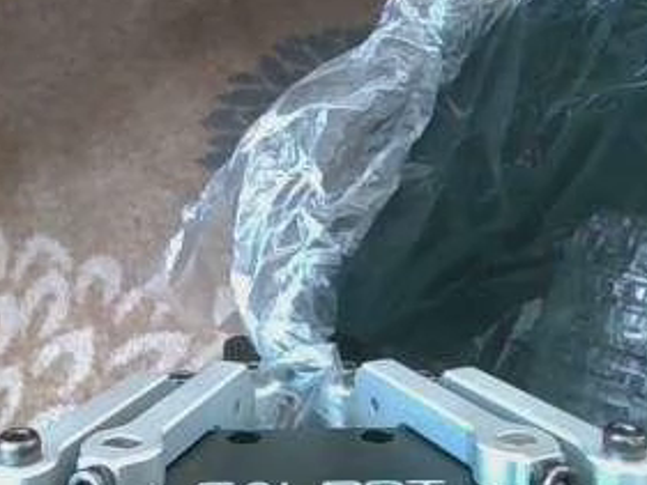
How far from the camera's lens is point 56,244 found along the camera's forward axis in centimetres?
69.2

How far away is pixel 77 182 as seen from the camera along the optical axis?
736 mm

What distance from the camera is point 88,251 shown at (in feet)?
2.265

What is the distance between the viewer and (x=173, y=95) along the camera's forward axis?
32.28 inches

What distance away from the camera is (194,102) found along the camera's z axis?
819mm

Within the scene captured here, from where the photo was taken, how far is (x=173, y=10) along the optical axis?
908mm

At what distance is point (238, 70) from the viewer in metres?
0.857
